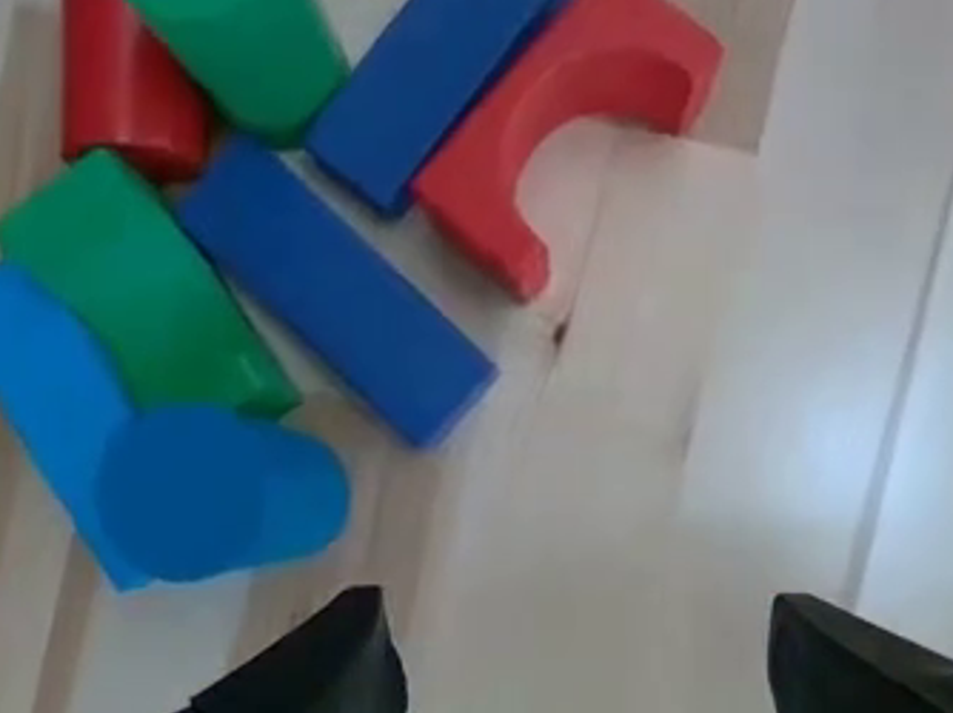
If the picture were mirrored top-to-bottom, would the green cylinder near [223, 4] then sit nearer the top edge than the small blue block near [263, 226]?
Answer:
no
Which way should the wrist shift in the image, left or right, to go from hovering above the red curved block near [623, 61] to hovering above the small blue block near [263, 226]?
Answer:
left
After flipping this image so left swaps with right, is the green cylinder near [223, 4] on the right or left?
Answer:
right
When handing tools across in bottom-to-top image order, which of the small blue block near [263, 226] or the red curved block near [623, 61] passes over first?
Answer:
the small blue block
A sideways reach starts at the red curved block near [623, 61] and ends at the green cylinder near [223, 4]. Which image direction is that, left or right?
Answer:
left
